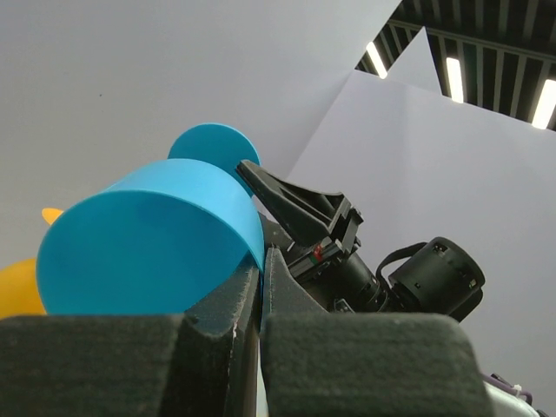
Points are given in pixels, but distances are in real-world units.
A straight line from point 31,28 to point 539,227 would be 1013 millimeters long.
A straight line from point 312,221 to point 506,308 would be 717 millimeters long.
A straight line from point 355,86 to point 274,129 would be 302 millimeters long.
